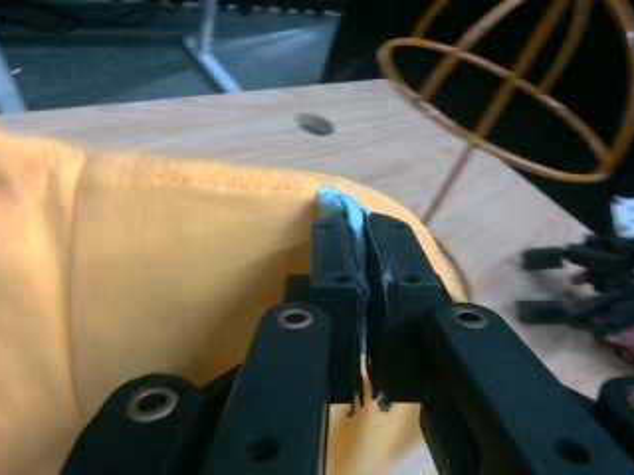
* **which farther the spot at pixel 276,194 vs the spot at pixel 151,32:** the spot at pixel 151,32
* **distance camera to the spot at pixel 367,86:** 68.9 cm
* **direct distance the spot at pixel 151,32–the spot at pixel 250,400:** 215.6 cm
* **range the spot at pixel 589,379 to the spot at pixel 98,262:** 41.9 cm
